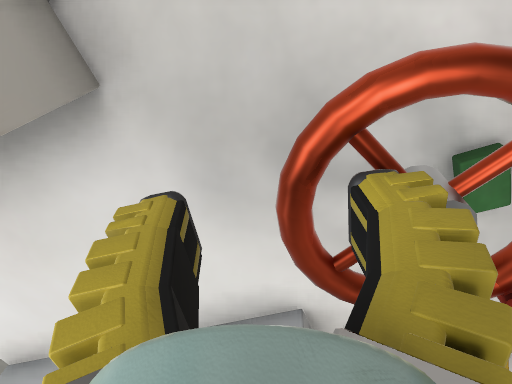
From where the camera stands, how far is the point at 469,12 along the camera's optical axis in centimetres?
17.6

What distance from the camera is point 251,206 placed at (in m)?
0.255

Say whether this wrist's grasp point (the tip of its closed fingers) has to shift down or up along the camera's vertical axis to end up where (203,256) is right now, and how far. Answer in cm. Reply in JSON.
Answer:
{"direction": "down", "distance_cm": 4.4}

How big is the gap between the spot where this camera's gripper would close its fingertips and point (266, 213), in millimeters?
140

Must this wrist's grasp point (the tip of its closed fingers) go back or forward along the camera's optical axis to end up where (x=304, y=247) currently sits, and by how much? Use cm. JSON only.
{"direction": "forward", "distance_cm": 2.2}

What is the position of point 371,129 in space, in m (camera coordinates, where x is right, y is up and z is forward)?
(0.078, 0.042, 0.214)

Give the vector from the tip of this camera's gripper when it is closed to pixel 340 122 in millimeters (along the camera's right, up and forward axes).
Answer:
(23, 38, -8)

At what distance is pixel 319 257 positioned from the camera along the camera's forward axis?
145mm

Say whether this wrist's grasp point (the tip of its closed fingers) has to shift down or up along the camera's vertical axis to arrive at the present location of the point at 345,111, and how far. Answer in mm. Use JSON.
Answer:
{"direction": "up", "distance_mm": 41}

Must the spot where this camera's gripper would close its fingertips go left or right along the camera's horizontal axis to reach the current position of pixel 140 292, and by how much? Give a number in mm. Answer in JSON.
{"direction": "left", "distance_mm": 34}

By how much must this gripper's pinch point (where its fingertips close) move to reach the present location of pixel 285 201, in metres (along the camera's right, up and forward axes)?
(0.006, 0.010, 0.012)

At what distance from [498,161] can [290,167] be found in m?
0.076

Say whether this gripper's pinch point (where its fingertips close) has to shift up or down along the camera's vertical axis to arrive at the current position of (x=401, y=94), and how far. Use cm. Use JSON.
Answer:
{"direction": "up", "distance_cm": 4.5}

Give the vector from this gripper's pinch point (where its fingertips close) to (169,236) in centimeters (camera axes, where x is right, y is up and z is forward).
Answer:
(-3.3, 0.0, -1.8)

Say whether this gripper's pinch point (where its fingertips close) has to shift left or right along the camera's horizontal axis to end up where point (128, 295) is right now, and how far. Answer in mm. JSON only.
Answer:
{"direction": "left", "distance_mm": 37}

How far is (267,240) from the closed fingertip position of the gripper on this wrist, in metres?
0.157

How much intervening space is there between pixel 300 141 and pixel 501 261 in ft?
0.357

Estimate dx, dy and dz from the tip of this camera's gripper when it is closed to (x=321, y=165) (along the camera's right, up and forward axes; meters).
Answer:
(0.019, 0.024, 0.001)

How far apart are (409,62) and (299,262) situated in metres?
0.090

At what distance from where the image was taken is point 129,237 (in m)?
0.097
